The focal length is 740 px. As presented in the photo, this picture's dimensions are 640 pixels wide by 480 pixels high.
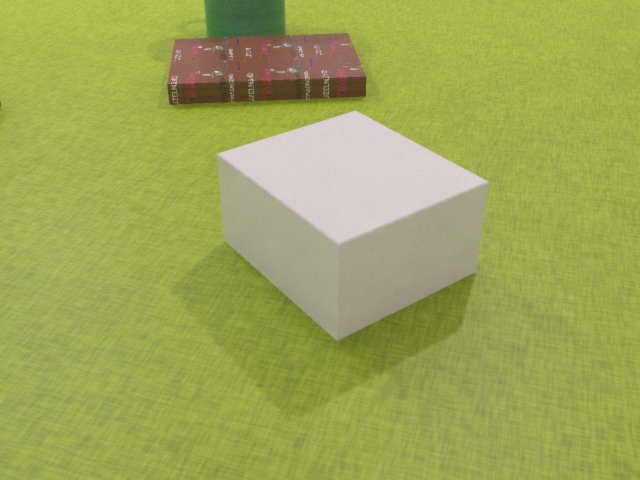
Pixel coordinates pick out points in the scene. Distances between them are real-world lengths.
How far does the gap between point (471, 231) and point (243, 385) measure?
166 mm

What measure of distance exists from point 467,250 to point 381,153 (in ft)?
0.265

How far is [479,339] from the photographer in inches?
16.65

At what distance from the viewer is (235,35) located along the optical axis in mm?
817

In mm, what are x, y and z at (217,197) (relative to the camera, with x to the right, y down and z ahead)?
(-76, -32, 554)

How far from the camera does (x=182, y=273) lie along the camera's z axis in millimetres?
475

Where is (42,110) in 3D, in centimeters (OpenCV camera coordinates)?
(-25.5, -11.9, 68.4)

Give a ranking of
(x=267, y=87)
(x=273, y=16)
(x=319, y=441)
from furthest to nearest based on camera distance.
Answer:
1. (x=273, y=16)
2. (x=267, y=87)
3. (x=319, y=441)

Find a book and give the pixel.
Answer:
(264,69)

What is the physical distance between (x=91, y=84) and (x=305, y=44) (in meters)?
0.220

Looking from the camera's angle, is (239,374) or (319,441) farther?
(239,374)

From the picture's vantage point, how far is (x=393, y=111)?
0.683 meters

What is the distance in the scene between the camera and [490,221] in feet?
1.728

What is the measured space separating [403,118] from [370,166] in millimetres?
230

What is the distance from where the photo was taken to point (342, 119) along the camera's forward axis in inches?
20.08

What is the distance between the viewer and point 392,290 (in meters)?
0.430

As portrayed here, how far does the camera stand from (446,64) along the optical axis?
782 millimetres

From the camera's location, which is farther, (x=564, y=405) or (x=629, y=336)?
(x=629, y=336)
